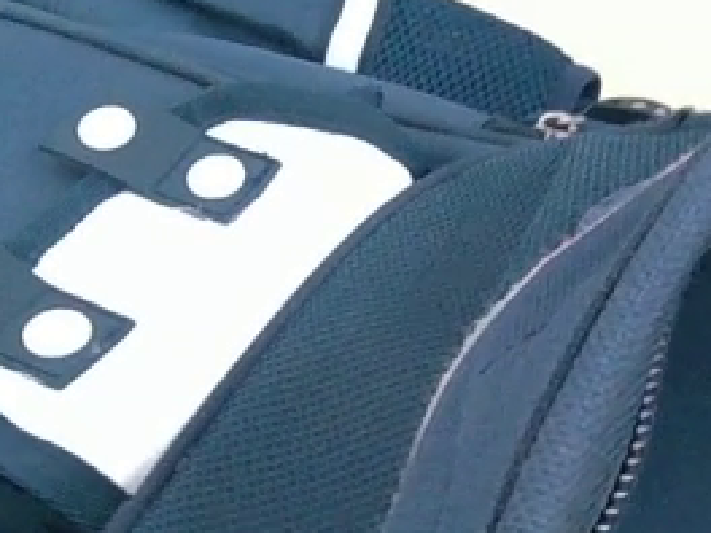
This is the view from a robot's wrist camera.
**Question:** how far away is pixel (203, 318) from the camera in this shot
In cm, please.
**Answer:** ~23.5 centimetres.

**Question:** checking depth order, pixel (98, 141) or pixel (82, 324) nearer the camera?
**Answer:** Pixel (82, 324).

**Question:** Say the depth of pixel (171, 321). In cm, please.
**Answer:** ~23.4 centimetres.

